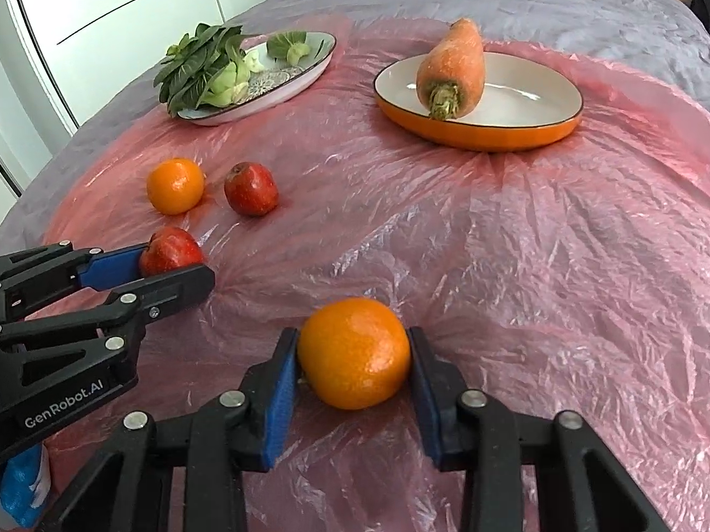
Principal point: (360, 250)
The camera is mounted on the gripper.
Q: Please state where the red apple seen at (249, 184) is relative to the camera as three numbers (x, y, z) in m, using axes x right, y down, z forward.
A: (-0.056, -0.036, 0.174)
